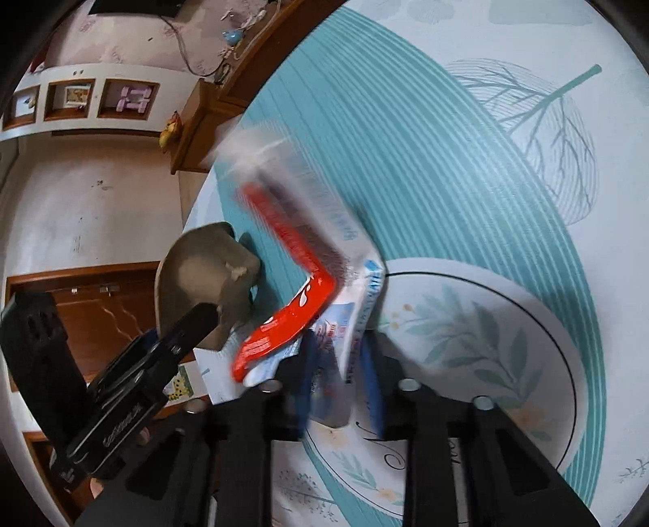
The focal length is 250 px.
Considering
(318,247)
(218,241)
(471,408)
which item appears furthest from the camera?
(218,241)

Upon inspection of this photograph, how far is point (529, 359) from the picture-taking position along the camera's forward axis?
0.076 metres

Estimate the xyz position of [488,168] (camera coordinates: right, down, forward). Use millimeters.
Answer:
(65, -46, 83)

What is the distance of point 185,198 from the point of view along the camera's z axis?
2248 millimetres

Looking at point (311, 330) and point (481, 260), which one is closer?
point (481, 260)

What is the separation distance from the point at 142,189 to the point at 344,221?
9.306 ft

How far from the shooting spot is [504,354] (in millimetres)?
83

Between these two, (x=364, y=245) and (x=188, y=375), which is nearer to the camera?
(x=364, y=245)

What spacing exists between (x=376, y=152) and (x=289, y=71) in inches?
5.26

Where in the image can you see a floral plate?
[487,324]

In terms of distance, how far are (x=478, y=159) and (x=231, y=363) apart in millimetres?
267

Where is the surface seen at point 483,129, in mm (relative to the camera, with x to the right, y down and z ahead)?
(65, -65, 81)

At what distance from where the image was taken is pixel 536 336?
7.4 centimetres

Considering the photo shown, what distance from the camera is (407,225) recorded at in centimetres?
11.0

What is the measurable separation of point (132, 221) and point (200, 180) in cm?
79.0

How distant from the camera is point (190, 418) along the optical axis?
0.061 metres

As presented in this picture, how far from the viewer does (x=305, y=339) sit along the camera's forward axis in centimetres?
11.8

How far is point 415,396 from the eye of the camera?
74mm
